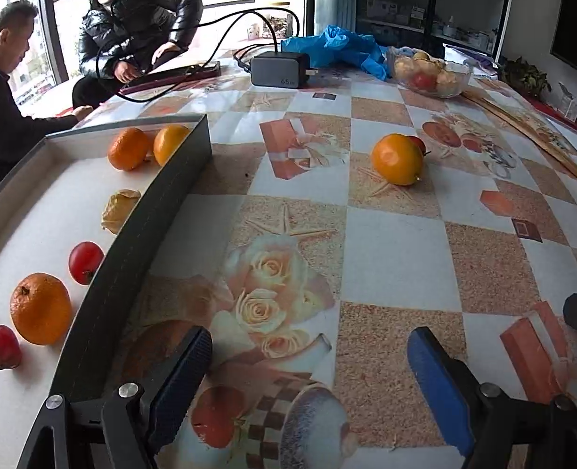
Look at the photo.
### Determine whether point (219, 412) is positioned at a distance of less than 51 mm from the camera.
No

### Determine whether point (343, 54) is positioned at a distance of less than 200 mm from the camera.
No

### Determine whether point (260, 301) is positioned at a distance of less than 300 mm from the camera.
Yes

### Determine whether point (337, 390) is positioned at a distance of less than 60 mm from the camera.
No

### Determine whether point (353, 282) is positioned at a distance of less than 60 mm from the camera.
No

